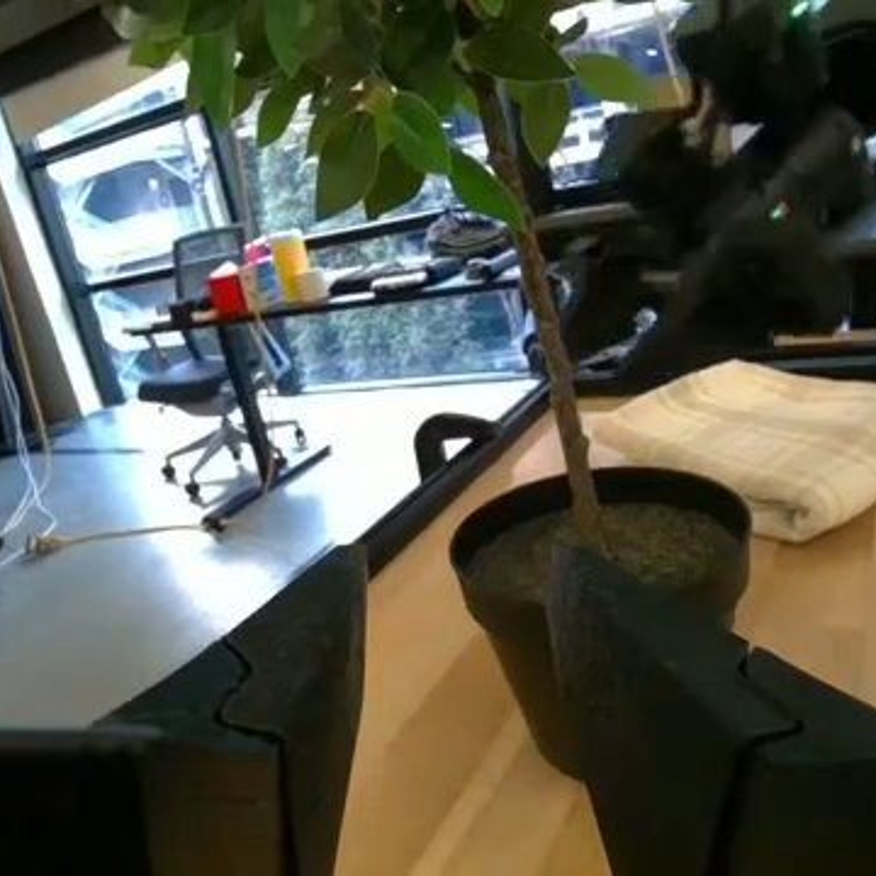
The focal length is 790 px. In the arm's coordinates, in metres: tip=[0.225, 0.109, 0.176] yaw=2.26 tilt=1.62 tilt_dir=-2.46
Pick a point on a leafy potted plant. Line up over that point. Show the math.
Leafy potted plant: pixel (392, 62)
Going straight down, the gripper lands: below the picture
Gap right in the picture ~ 0.007 m
Gap up in the picture ~ 0.141 m
Picture right, in the arm's axes = (cos(yaw), sin(yaw)) = (cos(2.26), sin(2.26)) = (-0.636, 0.772)
Picture up, in the arm's axes = (-sin(yaw), cos(yaw)) = (-0.772, -0.636)
Move = gap right * picture right + gap up * picture up = 0.007 * (-0.636, 0.772) + 0.141 * (-0.772, -0.636) = (-0.113, -0.084) m
Target = tip + move = (0.225, 0.109) + (-0.113, -0.084) = (0.112, 0.025) m
Distance to move = sqrt((-0.113)**2 + (-0.084)**2) = 0.141 m
Lined up already (within 0.02 m)? 0.141 >= 0.02, so no
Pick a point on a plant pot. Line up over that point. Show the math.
Plant pot: pixel (507, 609)
Going straight down, the gripper lands: below the picture
Gap right in the picture ~ 0.012 m
Gap up in the picture ~ 0.161 m
Picture right, in the arm's axes = (cos(yaw), sin(yaw)) = (cos(2.26), sin(2.26)) = (-0.636, 0.772)
Picture up, in the arm's axes = (-sin(yaw), cos(yaw)) = (-0.772, -0.636)
Move = gap right * picture right + gap up * picture up = 0.012 * (-0.636, 0.772) + 0.161 * (-0.772, -0.636) = (-0.132, -0.093) m
Target = tip + move = (0.225, 0.109) + (-0.132, -0.093) = (0.093, 0.016) m
Distance to move = sqrt((-0.132)**2 + (-0.093)**2) = 0.161 m
Lined up already (within 0.02 m)? 0.161 >= 0.02, so no
